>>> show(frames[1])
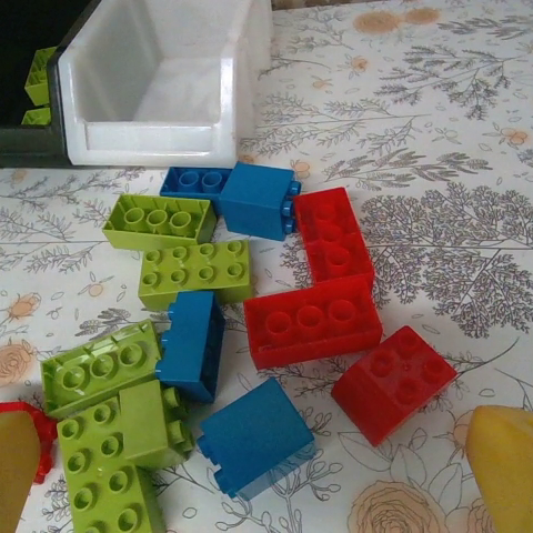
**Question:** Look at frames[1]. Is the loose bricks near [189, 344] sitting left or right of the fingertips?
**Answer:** left

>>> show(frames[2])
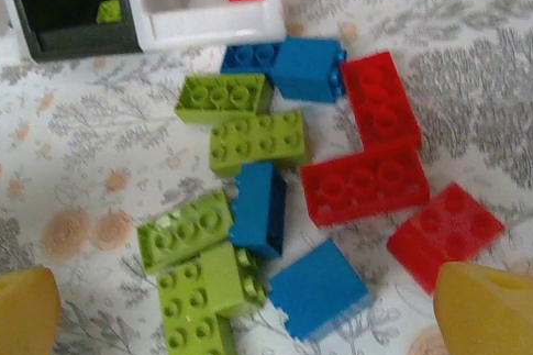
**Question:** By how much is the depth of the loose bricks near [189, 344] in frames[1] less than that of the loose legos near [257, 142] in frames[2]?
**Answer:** 0.064 m

